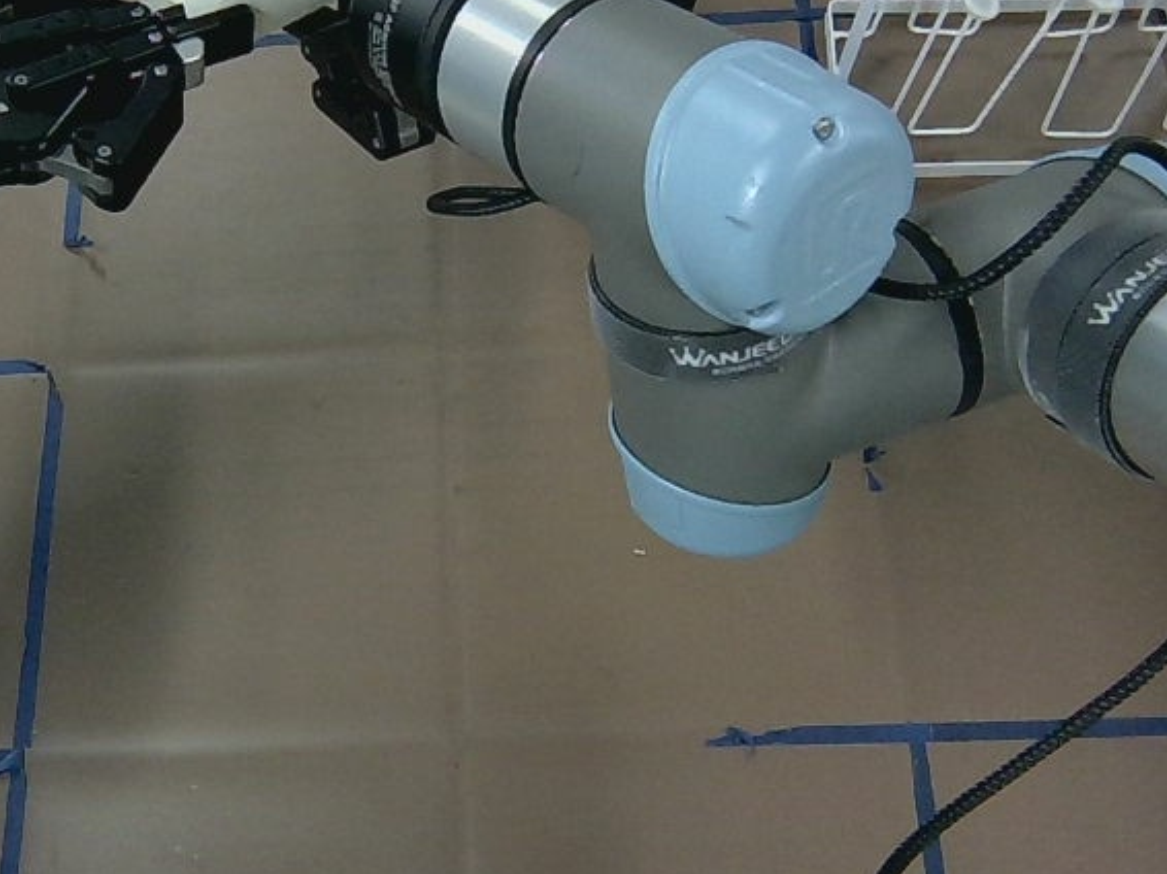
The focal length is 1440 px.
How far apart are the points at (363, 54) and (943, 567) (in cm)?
48.1
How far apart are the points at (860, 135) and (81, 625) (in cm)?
57.4
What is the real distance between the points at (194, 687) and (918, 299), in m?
0.478
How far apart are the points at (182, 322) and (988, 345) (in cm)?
53.7
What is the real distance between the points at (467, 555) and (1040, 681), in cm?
31.9
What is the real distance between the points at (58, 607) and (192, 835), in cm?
15.4
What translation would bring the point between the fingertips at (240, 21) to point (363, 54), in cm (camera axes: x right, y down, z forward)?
5.4, 2.8, -6.6
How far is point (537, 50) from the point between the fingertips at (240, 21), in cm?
18.5
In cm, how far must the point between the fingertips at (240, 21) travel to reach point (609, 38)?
20.8
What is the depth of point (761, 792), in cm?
76.9
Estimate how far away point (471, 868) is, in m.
0.760
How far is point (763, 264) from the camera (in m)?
0.399
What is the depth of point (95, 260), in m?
0.924
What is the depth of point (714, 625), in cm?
80.3
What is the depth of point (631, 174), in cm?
42.0
